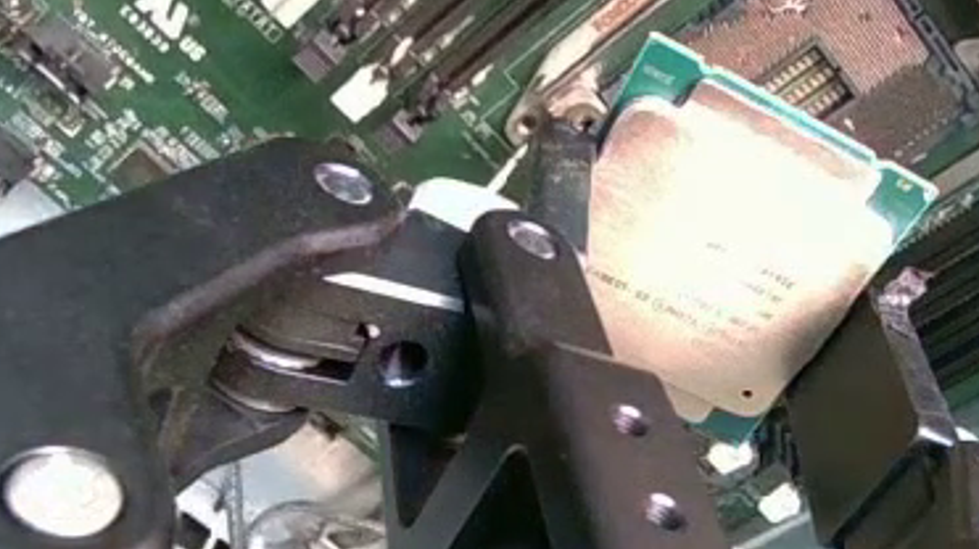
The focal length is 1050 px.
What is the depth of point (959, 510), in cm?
11.0
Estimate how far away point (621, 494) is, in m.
0.075
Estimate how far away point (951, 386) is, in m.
0.248
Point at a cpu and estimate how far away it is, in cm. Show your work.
Pixel: (745, 259)
Opposite edges: (592, 174), (842, 317)
Span in pixels = √((842 − 592)² + (317 − 174)²) = 288 px
True span ≈ 4.1 cm
Distance from the camera = focal length × true span / span in pixels = 1050 × 4.1 / 288 = 14.9 cm
